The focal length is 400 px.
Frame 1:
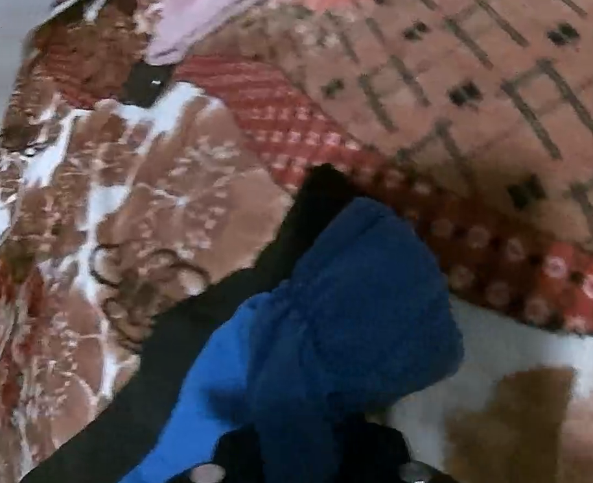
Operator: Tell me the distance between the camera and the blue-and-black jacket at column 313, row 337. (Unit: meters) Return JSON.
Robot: {"result_m": 0.112}
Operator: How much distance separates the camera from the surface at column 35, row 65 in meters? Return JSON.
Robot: {"result_m": 0.518}
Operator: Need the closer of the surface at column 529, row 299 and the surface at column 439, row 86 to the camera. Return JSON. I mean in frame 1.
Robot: {"result": "surface at column 529, row 299"}
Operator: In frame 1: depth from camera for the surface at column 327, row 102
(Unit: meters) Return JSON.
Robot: {"result_m": 0.239}
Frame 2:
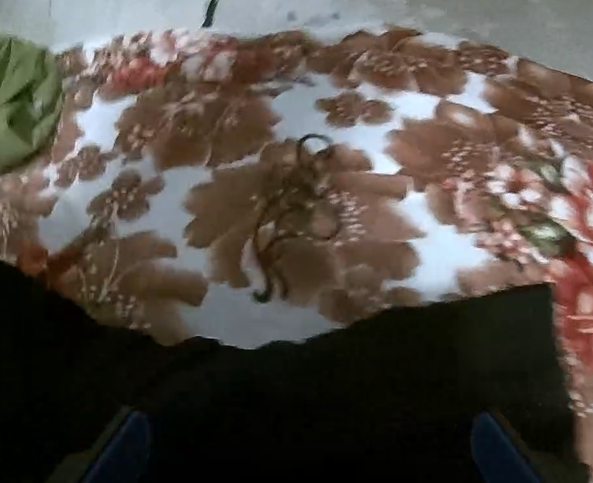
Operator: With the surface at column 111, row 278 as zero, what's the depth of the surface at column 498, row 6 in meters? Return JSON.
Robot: {"result_m": 0.129}
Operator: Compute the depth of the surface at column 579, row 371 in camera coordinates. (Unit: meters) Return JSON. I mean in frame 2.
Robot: {"result_m": 0.240}
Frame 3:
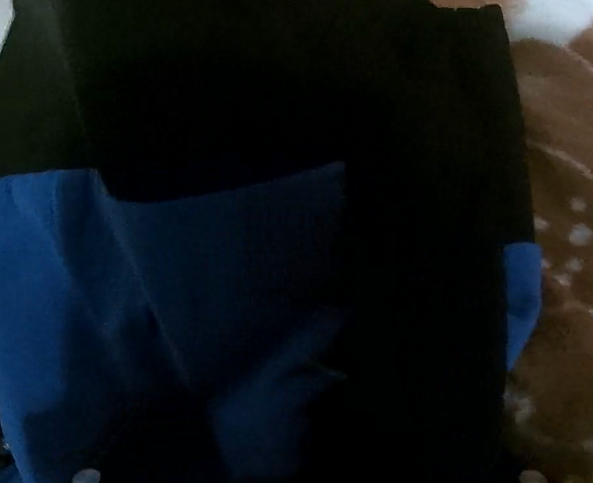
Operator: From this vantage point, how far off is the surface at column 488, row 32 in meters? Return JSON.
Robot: {"result_m": 0.120}
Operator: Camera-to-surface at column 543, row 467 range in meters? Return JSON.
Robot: {"result_m": 0.079}
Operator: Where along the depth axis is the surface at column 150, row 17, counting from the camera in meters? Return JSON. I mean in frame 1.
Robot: {"result_m": 0.440}
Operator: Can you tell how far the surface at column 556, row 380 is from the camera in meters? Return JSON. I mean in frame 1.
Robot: {"result_m": 0.097}
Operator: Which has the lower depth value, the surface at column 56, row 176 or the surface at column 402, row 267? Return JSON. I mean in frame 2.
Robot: {"result": "surface at column 402, row 267"}
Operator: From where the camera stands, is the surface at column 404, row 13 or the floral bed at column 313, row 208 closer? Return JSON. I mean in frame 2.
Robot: {"result": "floral bed at column 313, row 208"}
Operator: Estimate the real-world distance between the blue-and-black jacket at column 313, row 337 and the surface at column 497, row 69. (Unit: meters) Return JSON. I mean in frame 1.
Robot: {"result_m": 0.147}
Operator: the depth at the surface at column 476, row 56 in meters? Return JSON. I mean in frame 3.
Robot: {"result_m": 0.117}
